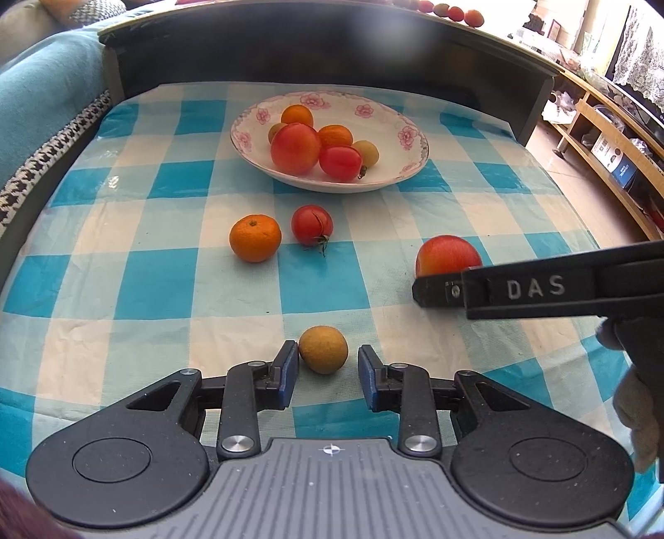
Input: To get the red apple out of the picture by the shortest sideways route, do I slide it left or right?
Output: Right
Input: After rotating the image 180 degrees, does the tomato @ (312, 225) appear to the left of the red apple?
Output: No
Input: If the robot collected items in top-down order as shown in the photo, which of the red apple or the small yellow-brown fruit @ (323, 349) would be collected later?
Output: The small yellow-brown fruit
